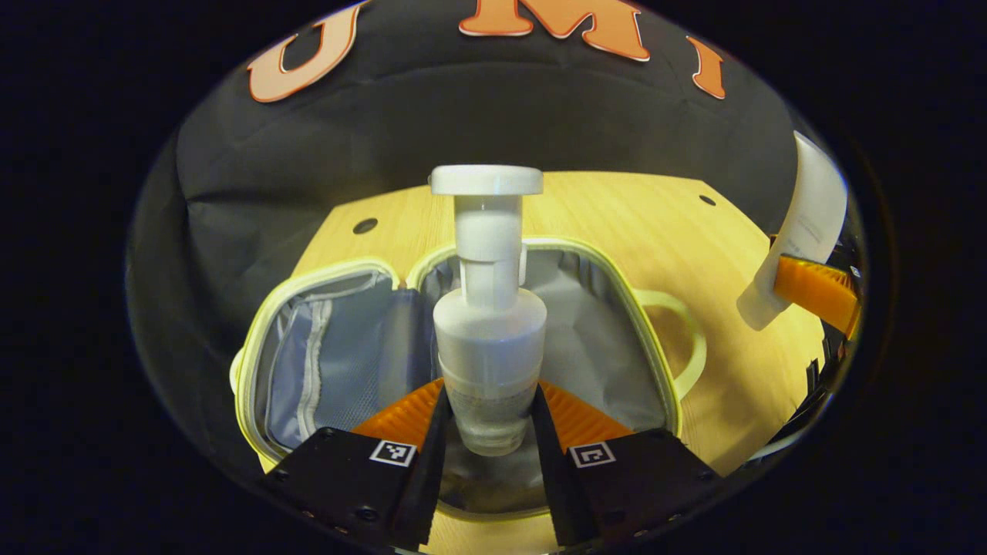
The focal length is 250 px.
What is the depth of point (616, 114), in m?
0.355
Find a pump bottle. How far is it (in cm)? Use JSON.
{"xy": [489, 339], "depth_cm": 8.5}
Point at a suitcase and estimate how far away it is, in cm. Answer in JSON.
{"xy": [655, 347], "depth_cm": 18.3}
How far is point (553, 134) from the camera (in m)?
0.429
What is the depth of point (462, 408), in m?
0.111
